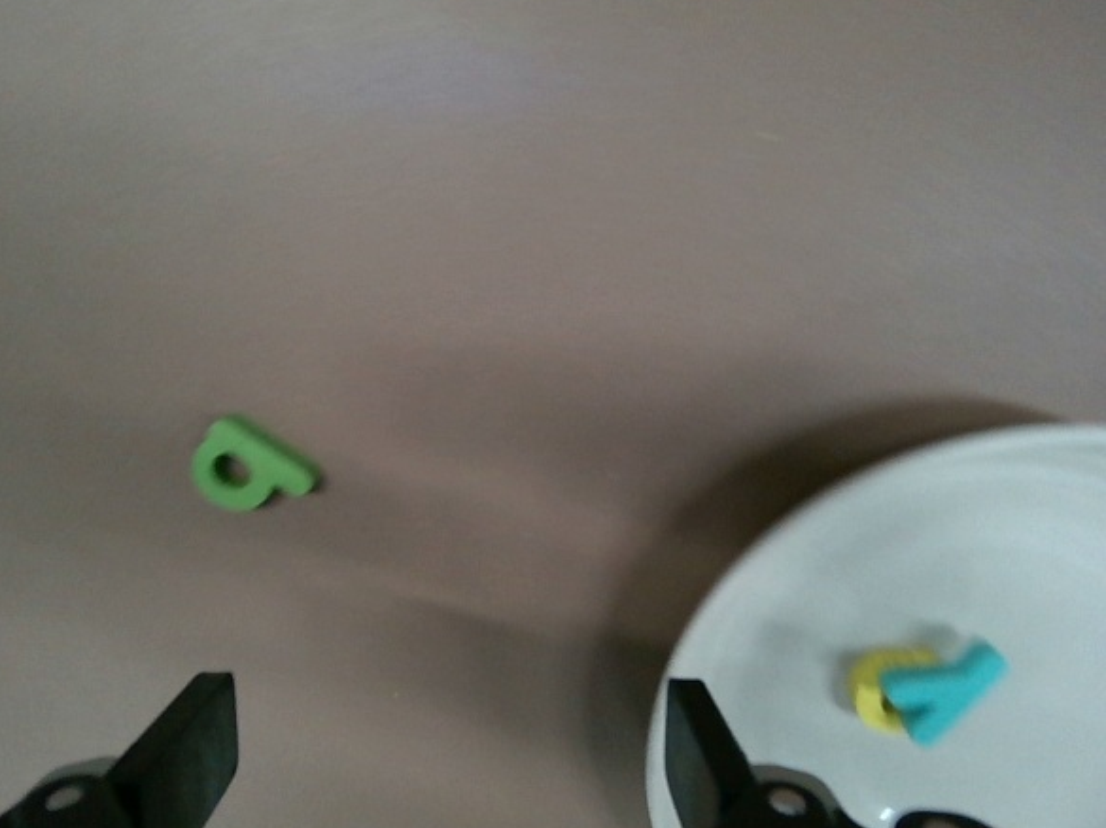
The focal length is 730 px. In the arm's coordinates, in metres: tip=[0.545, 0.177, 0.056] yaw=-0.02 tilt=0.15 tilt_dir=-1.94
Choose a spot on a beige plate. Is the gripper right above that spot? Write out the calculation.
Beige plate: pixel (955, 558)
Spot straight below the gripper: (478, 574)
Offset right in the image ≈ 0.139 m
Offset up in the image ≈ 0.009 m
Image right, in the arm's axes = (cos(yaw), sin(yaw)) = (cos(-0.02), sin(-0.02)) = (1.000, -0.020)
Image up, in the arm's axes = (-sin(yaw), cos(yaw)) = (0.020, 1.000)
Move = offset right · image right + offset up · image up = 0.139 · (1.000, -0.020) + 0.009 · (0.020, 1.000) = (0.139, 0.006) m
New position = tip + move = (0.545, 0.177) + (0.139, 0.006) = (0.684, 0.183) m
Length of the move = √(0.139² + 0.006²) = 0.139 m
Lined up (within 0.02 m)? 0.139 ≥ 0.02, so no
